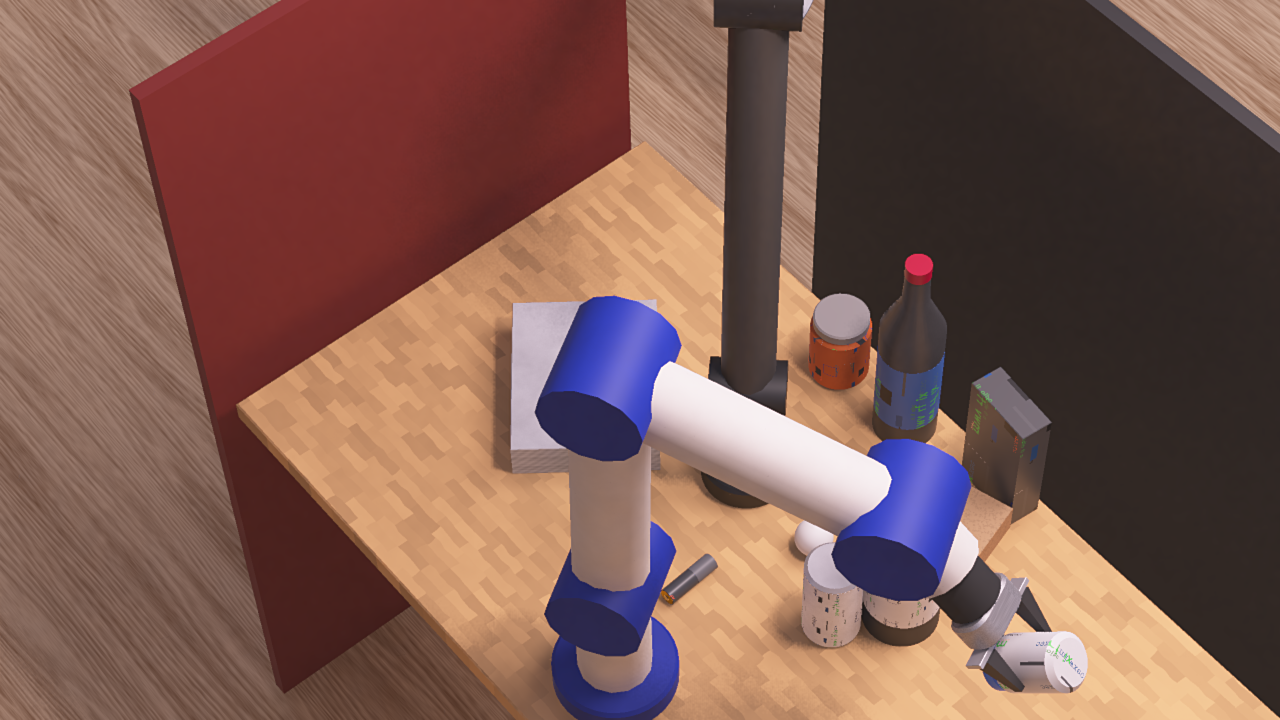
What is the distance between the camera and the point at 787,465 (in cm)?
271.5

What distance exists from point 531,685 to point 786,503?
0.562 meters

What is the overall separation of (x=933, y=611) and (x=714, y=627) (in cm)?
24.6

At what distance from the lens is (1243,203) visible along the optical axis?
3.225m

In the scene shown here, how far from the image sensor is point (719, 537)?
328.9 centimetres

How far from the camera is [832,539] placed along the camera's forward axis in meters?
3.252

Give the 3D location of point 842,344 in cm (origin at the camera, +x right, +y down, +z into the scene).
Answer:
(23.4, -1.8, 333.1)

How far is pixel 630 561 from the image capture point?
292.4cm

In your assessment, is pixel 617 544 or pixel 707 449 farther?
pixel 617 544

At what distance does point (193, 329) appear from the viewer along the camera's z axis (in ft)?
10.965

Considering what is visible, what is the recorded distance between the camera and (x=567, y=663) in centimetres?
315.5

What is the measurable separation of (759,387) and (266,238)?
1.983 feet

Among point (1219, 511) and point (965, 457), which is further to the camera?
point (1219, 511)

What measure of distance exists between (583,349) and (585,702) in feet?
1.914

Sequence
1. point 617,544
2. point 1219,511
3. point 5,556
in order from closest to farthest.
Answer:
1. point 617,544
2. point 1219,511
3. point 5,556

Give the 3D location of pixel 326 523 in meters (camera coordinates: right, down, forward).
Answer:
(-0.415, 0.216, 3.808)

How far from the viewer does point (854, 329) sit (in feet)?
10.921
